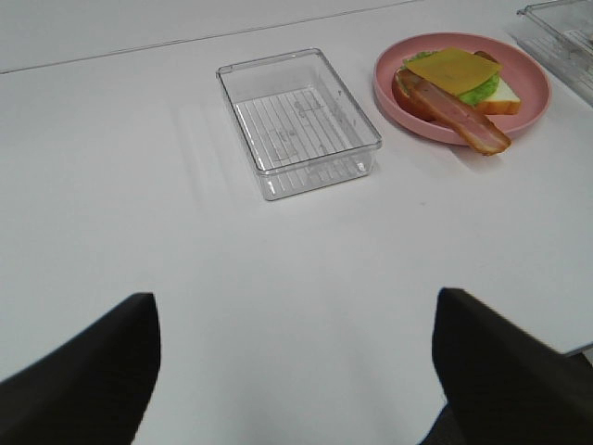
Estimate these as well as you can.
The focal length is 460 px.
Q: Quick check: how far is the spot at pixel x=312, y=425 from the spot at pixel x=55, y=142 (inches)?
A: 16.8 in
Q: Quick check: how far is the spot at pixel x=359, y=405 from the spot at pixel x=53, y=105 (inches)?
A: 20.1 in
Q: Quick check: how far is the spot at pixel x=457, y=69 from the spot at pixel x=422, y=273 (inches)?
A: 10.8 in
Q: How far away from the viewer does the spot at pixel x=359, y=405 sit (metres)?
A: 0.342 m
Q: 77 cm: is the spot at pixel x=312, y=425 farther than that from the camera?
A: No
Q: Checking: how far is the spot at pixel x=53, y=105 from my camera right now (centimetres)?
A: 58.7 cm
